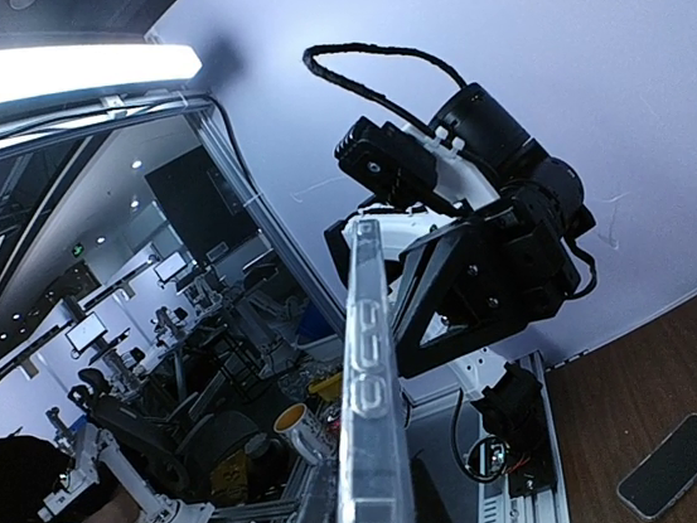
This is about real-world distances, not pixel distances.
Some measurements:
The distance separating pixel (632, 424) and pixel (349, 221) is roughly 0.48 metres.
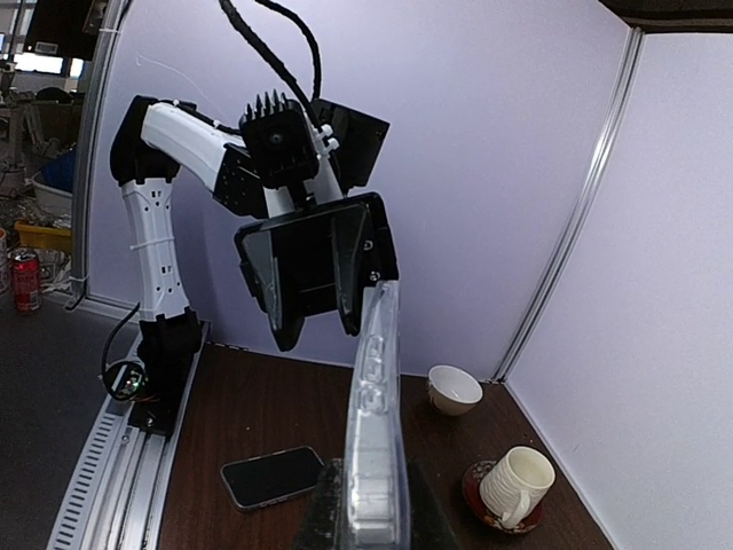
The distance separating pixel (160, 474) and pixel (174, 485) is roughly 0.02 metres.
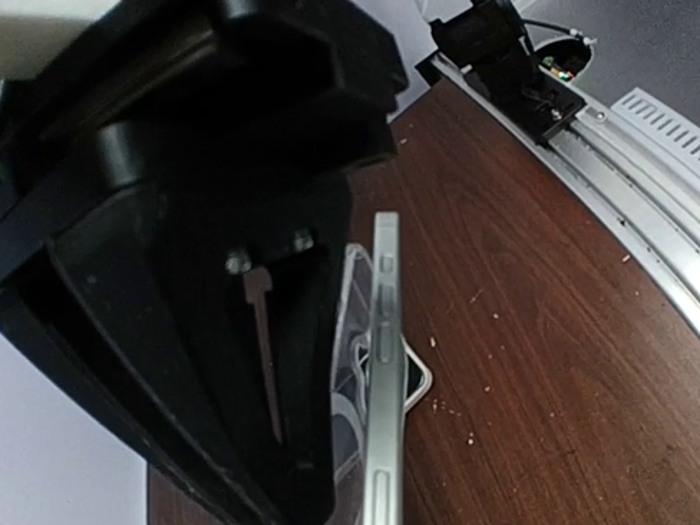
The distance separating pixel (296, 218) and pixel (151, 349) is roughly 0.04 metres.
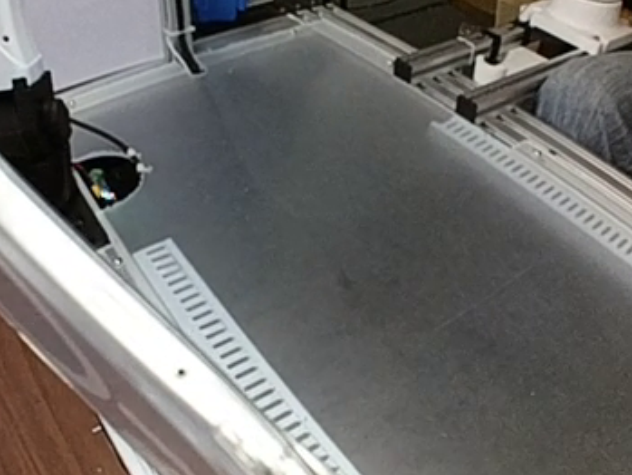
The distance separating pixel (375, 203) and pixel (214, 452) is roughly 0.51 metres.
